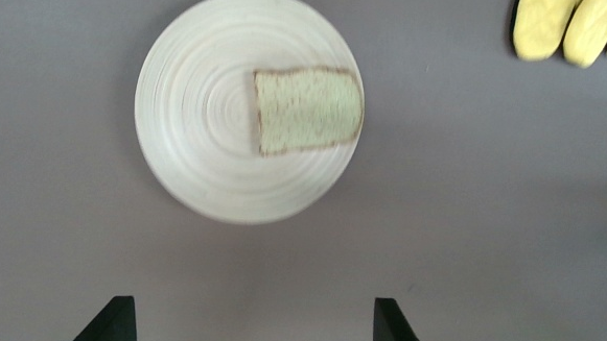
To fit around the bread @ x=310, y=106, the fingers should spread 139 mm.
